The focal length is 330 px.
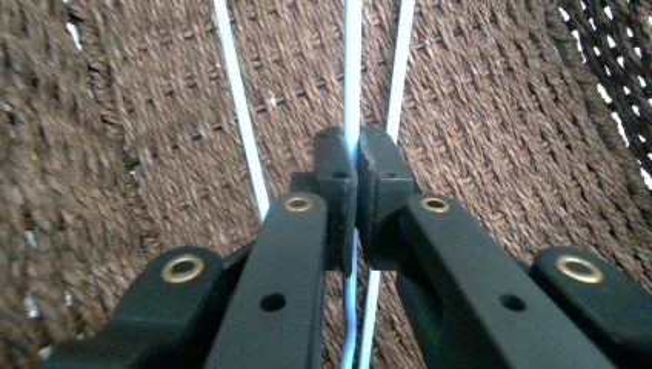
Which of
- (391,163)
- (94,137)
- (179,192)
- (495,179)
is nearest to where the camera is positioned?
(391,163)

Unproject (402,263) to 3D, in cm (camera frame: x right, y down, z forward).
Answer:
(1.9, 2.0, 8.5)

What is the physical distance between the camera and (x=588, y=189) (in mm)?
184

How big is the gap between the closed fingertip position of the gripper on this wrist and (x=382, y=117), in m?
0.08

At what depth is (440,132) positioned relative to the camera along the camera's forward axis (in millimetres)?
177

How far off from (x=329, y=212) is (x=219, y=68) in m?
0.11

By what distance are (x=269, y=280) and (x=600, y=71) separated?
0.724 ft

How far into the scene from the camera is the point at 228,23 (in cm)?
16.7

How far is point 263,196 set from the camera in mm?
160

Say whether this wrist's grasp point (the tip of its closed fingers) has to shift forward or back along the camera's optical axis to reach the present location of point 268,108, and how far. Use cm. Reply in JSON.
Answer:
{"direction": "forward", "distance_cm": 5.8}

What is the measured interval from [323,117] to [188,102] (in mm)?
66

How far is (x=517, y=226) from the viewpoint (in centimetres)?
17.6

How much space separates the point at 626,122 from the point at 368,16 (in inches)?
6.02

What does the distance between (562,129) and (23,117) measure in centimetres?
23.6

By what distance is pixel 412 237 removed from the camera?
2.96 inches

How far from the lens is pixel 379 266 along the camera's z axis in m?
0.09

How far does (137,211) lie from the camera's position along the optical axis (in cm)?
15.0

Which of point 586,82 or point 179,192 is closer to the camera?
point 179,192

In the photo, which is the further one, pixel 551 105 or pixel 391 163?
pixel 551 105

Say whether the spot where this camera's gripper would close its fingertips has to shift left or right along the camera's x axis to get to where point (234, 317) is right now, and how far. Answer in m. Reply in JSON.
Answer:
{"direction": "left", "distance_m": 0.019}

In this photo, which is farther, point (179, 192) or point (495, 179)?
point (495, 179)

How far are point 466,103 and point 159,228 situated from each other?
0.17 metres

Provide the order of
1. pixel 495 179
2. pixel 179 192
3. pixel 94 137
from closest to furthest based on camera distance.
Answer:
pixel 94 137 < pixel 179 192 < pixel 495 179

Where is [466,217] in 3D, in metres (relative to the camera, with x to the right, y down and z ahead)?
(0.031, 0.007, 0.074)

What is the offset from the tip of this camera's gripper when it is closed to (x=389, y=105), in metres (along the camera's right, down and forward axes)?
(0.029, -0.037, 0.067)

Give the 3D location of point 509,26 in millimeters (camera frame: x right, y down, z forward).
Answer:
(106, -91, 190)

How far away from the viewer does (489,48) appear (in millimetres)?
187
